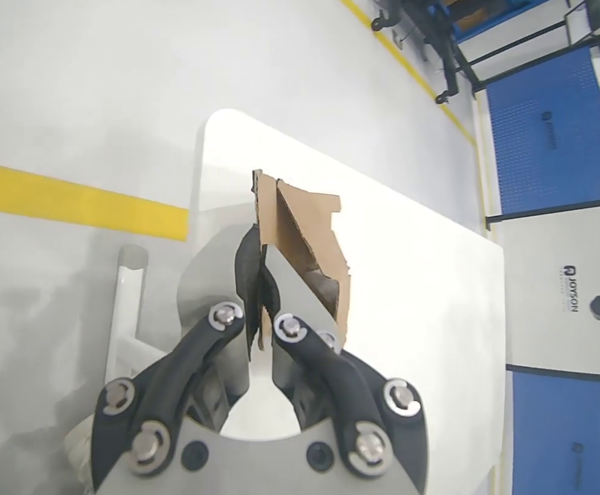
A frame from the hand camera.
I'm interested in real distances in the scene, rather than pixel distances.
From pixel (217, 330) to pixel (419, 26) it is 2.73 m.
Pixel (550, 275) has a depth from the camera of 2.84 m.
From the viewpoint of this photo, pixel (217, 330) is 0.08 m away.
